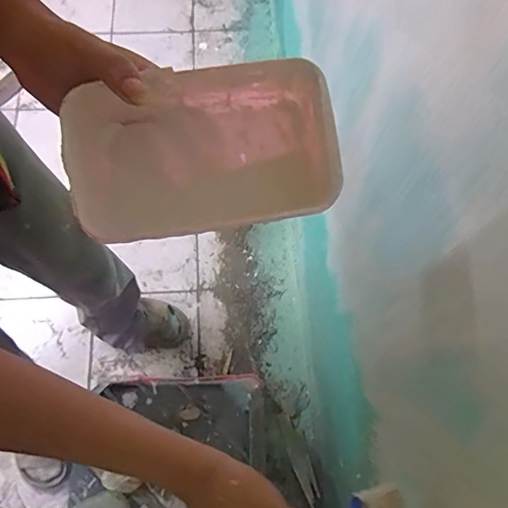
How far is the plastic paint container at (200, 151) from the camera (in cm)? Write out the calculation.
Endpoints: (64, 170), (335, 124)
Physical span ~ 21.1 cm
Span in the image = sqrt((335 - 64)**2 + (170 - 124)**2) = 275 px
Focal length ~ 460 px
Distance = focal length * physical span / span in the image = 460 * 21.1 / 275 = 35.3 cm
